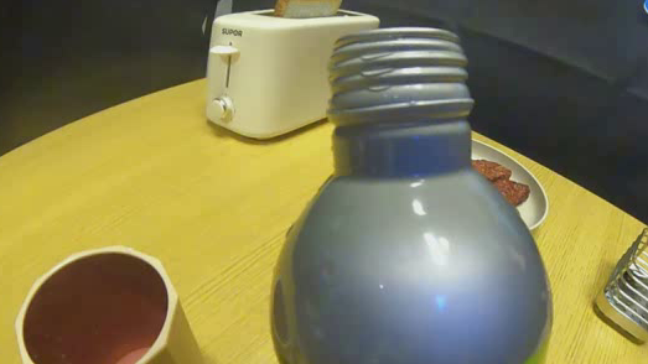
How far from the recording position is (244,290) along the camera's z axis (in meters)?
0.291

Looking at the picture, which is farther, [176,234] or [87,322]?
[176,234]

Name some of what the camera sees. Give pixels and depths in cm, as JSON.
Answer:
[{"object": "cup", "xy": [115, 346], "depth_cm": 20.7}, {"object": "small plate", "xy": [528, 192], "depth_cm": 40.3}, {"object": "bottle", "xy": [411, 315], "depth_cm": 6.3}, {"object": "cream toaster", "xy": [283, 67], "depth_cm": 44.9}, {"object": "wooden counter", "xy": [208, 192], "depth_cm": 41.2}]

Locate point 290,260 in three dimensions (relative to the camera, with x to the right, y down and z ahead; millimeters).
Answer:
(-7, 18, 81)

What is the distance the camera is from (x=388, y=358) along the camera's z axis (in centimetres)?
6.2

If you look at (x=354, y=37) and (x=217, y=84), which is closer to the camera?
(x=354, y=37)

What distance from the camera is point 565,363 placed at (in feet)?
0.747

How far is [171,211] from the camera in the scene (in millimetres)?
381

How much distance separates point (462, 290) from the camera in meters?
0.064

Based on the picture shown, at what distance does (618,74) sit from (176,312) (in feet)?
2.124

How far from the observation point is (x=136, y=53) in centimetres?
87.1

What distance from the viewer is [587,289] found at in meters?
0.302

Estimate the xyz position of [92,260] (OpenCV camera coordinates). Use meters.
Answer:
(-0.119, 0.034, 0.178)

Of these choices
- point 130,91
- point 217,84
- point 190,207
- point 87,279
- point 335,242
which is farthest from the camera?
point 130,91

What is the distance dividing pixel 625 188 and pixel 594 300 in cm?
34.4

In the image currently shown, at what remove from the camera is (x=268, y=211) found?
384 mm

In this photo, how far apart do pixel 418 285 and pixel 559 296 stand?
0.306m

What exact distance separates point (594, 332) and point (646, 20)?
54.3 centimetres
